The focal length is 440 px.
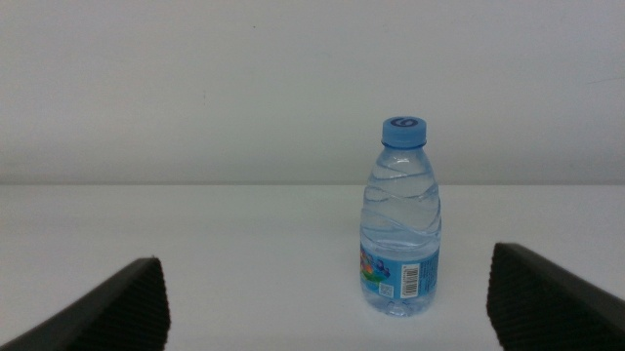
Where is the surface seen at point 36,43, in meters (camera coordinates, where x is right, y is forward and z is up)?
(-0.382, 0.615, 0.183)

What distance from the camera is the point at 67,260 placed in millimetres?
465

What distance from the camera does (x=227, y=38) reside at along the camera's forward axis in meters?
0.594

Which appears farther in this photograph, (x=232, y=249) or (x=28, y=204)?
(x=28, y=204)

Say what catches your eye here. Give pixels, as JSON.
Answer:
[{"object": "water bottle", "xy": [402, 219]}]

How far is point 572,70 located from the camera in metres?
0.579

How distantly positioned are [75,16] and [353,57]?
0.376 m

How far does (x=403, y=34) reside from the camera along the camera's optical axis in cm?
57.5

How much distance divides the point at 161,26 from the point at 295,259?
0.365m

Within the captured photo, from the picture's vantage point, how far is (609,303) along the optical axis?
8.3 cm

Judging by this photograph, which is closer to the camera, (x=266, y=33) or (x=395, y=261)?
(x=395, y=261)

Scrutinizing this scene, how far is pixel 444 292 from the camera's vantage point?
0.412 m

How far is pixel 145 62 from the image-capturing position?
0.618 meters

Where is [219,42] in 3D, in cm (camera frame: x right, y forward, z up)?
(-12.4, 59.7, 17.9)

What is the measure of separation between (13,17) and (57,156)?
0.685 feet

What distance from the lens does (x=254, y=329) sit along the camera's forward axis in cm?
37.9

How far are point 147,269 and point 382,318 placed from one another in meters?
0.315

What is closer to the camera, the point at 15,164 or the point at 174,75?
the point at 174,75
